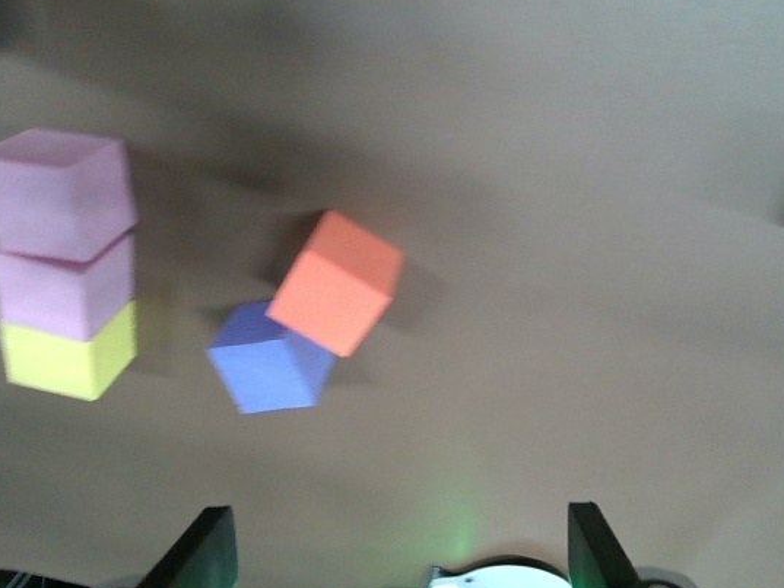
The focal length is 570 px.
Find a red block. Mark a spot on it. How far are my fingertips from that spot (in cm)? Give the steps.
Where the fingertips would meet: pixel (404, 511), depth ~ 16.4 cm
Red block: pixel (336, 292), depth ~ 35.7 cm
Ahead = object depth - fingertip depth = 35.7 - 16.4 = 19.3 cm
Right of the fingertips ~ -5.5 cm
Down from the fingertips ~ -6.8 cm
Total distance = sqrt(ahead**2 + right**2 + down**2) = sqrt(19.3**2 + (-5.5)**2 + (-6.8)**2) = 21.2 cm
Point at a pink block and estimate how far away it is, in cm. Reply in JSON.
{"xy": [53, 187], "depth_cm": 33.5}
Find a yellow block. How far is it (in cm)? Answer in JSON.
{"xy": [40, 361], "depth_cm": 41.3}
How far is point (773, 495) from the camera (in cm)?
50.4
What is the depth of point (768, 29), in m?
0.310
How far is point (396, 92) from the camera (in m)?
0.346
